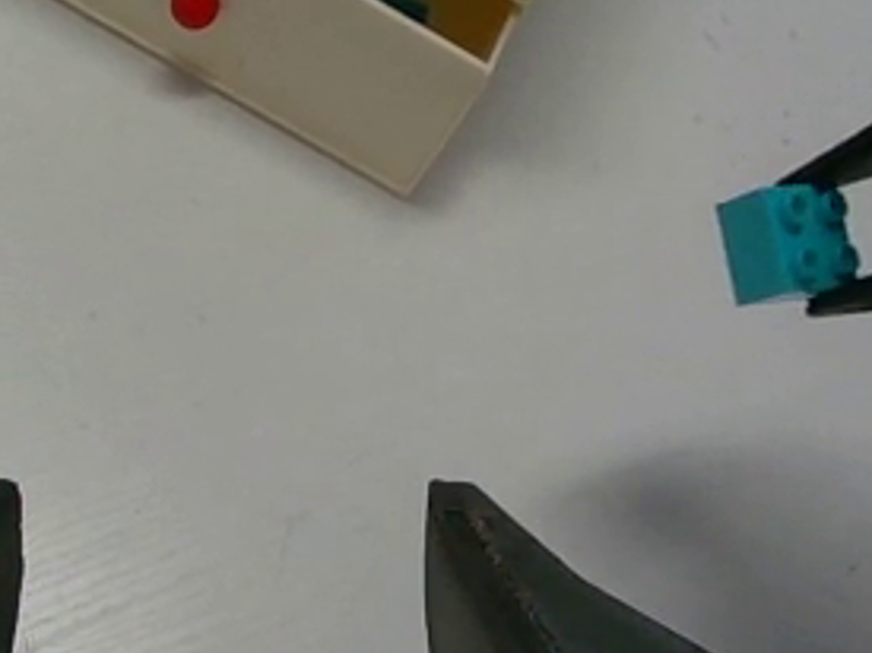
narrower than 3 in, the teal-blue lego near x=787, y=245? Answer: yep
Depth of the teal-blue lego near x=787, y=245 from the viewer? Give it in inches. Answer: 14.2
